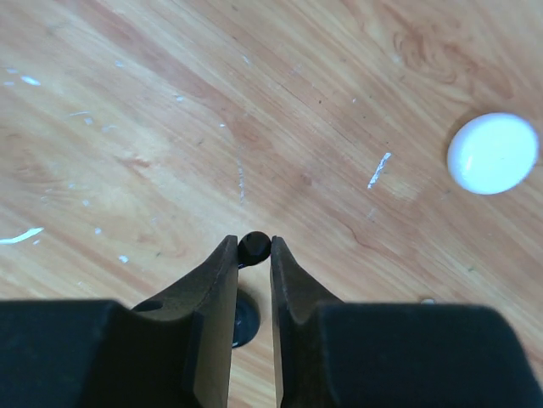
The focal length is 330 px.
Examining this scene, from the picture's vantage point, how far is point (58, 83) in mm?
195

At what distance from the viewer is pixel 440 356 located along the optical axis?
31mm

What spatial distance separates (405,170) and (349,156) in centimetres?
3.8

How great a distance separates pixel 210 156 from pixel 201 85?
0.142ft

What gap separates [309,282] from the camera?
93 mm

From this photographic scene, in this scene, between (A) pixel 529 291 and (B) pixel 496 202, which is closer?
(B) pixel 496 202

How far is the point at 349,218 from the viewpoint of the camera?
226 mm

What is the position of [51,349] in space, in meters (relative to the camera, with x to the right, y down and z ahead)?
(-0.021, 0.014, 0.031)

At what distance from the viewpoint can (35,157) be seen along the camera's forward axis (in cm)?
21.0

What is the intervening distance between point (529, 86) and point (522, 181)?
0.061 m

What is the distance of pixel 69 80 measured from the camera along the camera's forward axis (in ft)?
0.637

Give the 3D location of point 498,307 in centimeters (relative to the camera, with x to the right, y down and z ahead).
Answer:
(17.8, 8.2, 25.3)

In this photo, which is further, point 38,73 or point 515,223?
point 515,223

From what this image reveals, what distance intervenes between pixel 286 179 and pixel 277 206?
0.020 m

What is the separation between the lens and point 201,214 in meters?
0.224

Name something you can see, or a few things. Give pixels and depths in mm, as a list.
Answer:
- white puck case [493,153]: 195 mm
- tiny black earbud [254,247]: 140 mm

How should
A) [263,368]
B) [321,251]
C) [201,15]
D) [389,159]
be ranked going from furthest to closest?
[263,368]
[321,251]
[389,159]
[201,15]

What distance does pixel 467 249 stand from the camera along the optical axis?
235 millimetres
